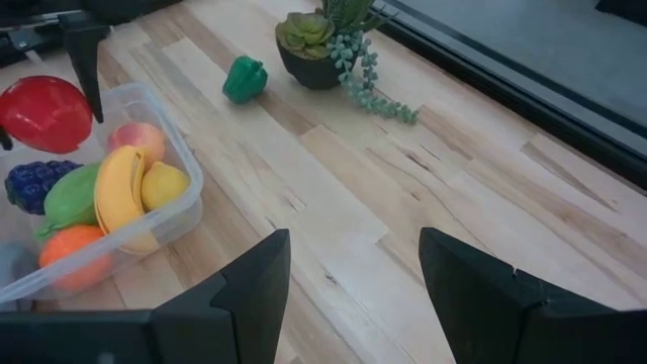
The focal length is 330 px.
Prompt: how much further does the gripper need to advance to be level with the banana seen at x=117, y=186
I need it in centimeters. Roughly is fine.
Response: It's 16 cm.

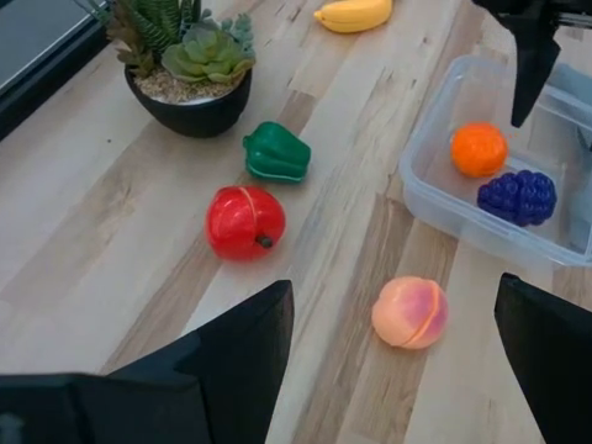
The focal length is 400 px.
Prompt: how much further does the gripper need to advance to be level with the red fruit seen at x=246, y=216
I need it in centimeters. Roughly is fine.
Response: It's 17 cm.

